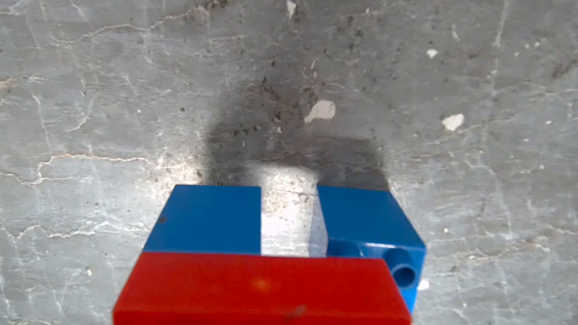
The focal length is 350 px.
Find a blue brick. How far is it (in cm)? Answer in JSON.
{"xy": [369, 227], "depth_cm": 12.0}
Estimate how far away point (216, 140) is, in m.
0.145
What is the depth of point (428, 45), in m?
0.130
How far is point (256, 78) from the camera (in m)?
0.137
